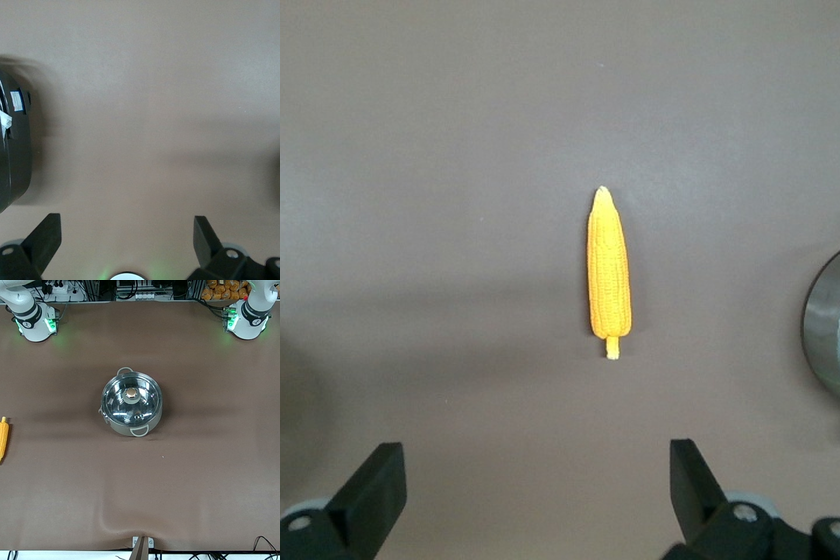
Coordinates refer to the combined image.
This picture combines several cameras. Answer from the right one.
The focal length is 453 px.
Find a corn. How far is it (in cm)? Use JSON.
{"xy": [608, 278], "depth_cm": 52.9}
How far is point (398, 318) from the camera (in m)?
0.575
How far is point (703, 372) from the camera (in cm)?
58.2
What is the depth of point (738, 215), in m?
0.556
